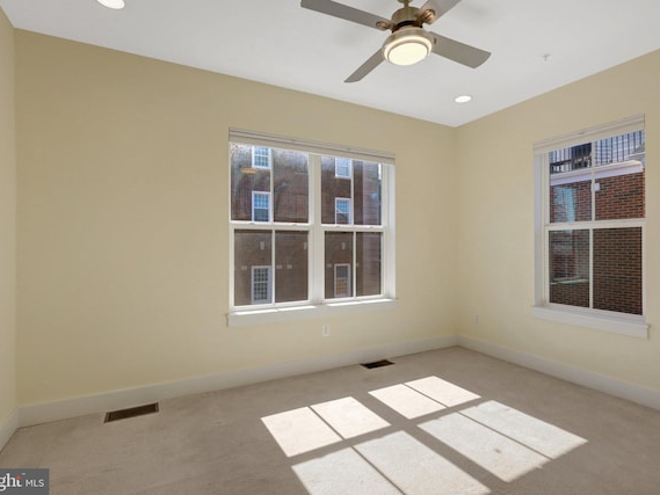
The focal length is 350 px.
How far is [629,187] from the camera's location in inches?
115

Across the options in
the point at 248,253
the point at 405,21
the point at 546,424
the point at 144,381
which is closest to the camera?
the point at 405,21

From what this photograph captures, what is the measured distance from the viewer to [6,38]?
2.38 m

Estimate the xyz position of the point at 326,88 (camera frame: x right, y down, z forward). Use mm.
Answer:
(-28, -1514, 3365)

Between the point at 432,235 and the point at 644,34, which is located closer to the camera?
the point at 644,34

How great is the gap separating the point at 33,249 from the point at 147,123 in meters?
1.23

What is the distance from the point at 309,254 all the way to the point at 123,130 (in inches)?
74.8

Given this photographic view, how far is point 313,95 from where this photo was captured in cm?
352

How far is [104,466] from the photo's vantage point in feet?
6.70

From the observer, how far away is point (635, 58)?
2748 mm

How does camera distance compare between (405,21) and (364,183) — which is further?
(364,183)

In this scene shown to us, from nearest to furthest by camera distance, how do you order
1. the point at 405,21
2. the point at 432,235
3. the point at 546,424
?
the point at 405,21 < the point at 546,424 < the point at 432,235

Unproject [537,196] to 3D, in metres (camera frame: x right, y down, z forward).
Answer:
(2.13, -0.52, 3.56)

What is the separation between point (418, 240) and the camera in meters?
4.16

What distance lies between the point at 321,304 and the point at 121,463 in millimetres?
2047

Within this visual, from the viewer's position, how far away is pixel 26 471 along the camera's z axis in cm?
199

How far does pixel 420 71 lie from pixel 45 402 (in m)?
3.83

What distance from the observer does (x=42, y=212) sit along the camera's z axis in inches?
101

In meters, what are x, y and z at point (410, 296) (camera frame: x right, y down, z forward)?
(0.94, 0.57, 4.11)

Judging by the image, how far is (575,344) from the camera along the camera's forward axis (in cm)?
319

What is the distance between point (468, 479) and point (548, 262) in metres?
2.53

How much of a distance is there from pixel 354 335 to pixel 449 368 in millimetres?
1021

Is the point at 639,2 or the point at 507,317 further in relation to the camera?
the point at 507,317
